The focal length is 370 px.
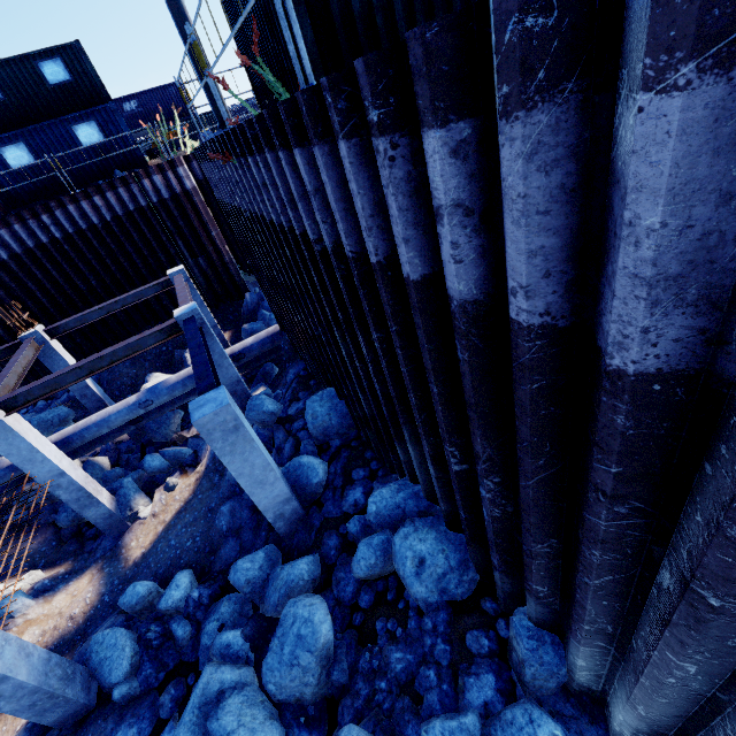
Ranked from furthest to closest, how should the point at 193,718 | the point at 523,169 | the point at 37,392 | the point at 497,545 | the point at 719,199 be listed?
the point at 37,392 → the point at 193,718 → the point at 497,545 → the point at 523,169 → the point at 719,199

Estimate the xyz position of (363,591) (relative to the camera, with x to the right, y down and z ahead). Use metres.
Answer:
(-0.06, 3.54, 5.83)

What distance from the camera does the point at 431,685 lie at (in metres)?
4.34

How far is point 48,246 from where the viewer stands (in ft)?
49.2

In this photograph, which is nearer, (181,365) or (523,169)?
(523,169)

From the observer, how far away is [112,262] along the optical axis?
53.2ft

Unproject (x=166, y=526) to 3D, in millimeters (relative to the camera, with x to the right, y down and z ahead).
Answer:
(-5514, 4320, 10055)

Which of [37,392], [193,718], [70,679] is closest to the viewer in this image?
[193,718]

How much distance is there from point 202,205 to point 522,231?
61.9 feet

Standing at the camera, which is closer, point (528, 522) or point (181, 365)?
point (528, 522)

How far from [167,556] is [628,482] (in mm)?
10244

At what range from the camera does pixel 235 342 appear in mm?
17625

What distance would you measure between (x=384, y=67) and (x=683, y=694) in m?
4.03

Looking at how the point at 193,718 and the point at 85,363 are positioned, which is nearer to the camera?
the point at 193,718

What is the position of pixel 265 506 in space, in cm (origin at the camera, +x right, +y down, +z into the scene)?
(-190, 256, 679)

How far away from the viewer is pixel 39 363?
16.5 metres

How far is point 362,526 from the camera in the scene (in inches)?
253

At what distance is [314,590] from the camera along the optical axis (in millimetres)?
6441

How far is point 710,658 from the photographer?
6.24 ft

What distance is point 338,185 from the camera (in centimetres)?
298

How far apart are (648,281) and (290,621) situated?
6.18 meters

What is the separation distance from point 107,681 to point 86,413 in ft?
40.8

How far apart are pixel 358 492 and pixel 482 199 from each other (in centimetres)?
635
